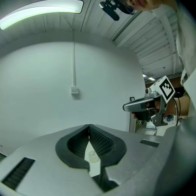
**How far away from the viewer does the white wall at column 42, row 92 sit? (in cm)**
approximately 48.5cm

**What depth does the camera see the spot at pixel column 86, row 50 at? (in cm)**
approximately 75.9cm

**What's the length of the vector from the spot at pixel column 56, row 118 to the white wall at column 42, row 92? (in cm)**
approximately 35.6cm

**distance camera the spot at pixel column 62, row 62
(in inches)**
approximately 23.5in

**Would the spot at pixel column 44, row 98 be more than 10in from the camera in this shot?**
yes

